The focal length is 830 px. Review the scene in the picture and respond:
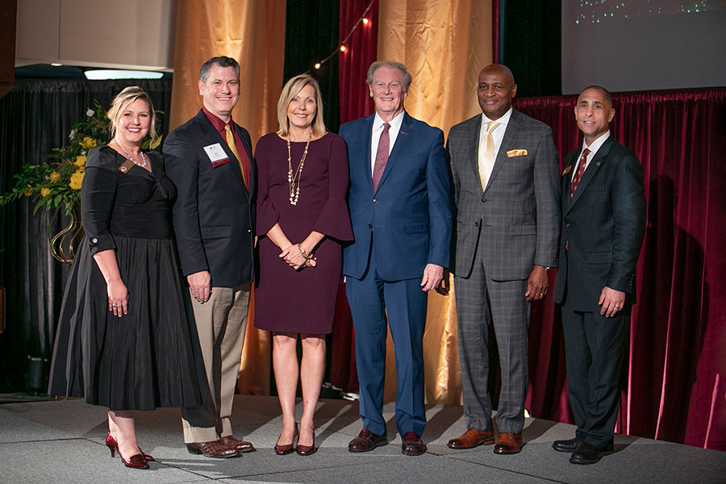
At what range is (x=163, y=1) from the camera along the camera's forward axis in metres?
5.59

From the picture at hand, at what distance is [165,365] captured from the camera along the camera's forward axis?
322 centimetres

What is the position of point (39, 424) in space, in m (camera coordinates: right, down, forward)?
(-1.59, 0.89, 4.07)

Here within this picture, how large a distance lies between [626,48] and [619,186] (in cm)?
130

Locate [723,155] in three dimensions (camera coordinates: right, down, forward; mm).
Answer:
(1793, -432, 4141)

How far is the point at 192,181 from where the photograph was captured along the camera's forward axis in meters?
3.37

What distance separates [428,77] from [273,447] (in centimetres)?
244

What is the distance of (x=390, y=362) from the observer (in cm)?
504

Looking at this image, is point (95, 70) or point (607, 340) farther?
point (95, 70)

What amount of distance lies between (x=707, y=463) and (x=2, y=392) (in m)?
4.48

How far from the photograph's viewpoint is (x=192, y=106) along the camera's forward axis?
5.34 m

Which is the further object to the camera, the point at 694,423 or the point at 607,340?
the point at 694,423

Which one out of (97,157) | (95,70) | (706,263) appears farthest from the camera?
(95,70)

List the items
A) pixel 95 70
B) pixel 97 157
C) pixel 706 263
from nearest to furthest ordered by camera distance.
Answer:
1. pixel 97 157
2. pixel 706 263
3. pixel 95 70

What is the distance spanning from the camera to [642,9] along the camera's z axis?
4.43 meters

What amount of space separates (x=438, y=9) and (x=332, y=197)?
200 centimetres

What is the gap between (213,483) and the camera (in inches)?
120

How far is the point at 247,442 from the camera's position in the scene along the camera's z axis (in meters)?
3.58

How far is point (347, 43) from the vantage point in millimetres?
5348

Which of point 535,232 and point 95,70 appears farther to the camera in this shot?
point 95,70

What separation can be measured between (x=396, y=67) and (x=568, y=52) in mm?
1461

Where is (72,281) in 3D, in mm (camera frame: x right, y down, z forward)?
(-1141, 154, 3264)

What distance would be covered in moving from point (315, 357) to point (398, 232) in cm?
65
